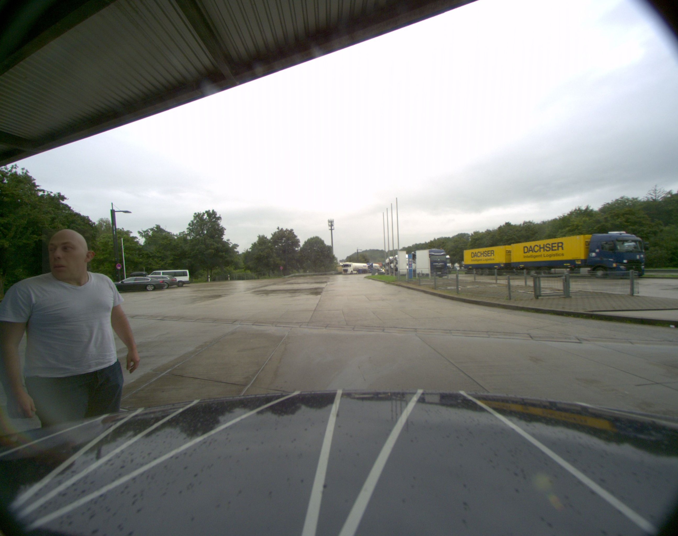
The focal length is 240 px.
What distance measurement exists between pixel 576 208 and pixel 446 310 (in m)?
49.9

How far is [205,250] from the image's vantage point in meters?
40.7

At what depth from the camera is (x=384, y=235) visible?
36.5 meters

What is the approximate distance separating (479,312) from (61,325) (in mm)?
9669

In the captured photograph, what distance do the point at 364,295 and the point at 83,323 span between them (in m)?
13.3

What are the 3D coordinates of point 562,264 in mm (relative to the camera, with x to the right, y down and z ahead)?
(22024, -584, 23639)

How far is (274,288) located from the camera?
21.2 m

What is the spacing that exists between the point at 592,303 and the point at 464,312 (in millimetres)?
4418

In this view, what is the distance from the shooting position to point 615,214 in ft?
114

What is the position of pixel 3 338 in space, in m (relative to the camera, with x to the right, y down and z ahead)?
(-1.79, 0.36, 1.27)

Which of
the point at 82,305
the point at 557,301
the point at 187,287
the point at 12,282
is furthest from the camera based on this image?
the point at 187,287

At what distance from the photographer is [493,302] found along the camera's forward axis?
30.2ft

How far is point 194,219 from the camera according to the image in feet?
136

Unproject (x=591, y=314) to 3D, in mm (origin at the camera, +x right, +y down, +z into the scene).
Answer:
(7164, 1243, 6783)

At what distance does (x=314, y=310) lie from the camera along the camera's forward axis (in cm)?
947

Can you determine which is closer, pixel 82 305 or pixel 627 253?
pixel 82 305

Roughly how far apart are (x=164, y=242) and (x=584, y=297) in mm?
48051

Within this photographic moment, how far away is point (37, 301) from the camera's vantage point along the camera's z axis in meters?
1.33

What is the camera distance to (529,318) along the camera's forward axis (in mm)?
7184

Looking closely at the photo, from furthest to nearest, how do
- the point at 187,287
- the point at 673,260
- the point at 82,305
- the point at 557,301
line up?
the point at 673,260, the point at 187,287, the point at 557,301, the point at 82,305

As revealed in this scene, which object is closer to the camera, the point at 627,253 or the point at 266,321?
the point at 266,321

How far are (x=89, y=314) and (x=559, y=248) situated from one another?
32480mm

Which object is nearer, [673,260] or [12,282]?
[12,282]
